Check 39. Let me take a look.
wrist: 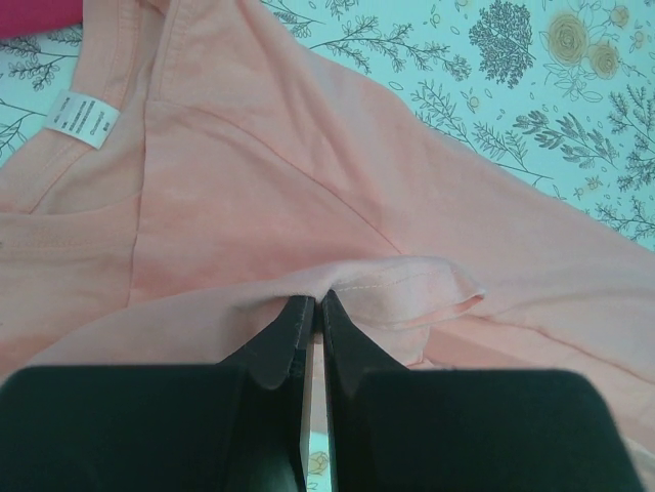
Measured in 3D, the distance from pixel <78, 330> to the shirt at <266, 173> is 14.0 centimetres.
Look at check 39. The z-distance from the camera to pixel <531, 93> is 30.8 centimetres.
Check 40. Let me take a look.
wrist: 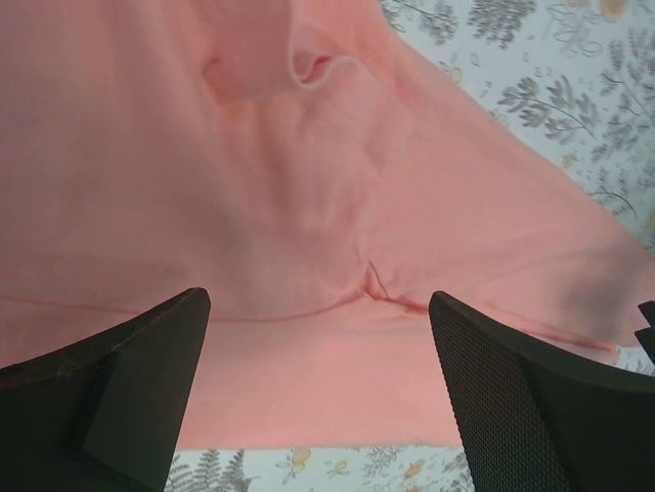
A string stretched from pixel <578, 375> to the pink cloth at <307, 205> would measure 13.7 centimetres.
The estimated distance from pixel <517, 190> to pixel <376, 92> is 13.9 centimetres.
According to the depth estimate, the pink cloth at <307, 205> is 19.1 centimetres from the camera.
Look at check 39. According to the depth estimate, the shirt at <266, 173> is 25.8 centimetres from the camera.
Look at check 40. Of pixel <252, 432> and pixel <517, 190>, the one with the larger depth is pixel <517, 190>.
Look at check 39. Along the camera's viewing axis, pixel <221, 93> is 24.6 centimetres out.
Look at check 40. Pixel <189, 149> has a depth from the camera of 15.6 centimetres.
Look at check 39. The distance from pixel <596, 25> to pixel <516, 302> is 23.2 centimetres.
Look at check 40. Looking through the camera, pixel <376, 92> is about 17.7 centimetres away.
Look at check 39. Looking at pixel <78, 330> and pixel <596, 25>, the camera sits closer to pixel <78, 330>.
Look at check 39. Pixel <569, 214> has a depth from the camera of 32.7 centimetres.
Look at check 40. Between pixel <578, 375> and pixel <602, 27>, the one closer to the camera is pixel <578, 375>.
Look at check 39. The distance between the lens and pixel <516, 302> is 31.8 centimetres.
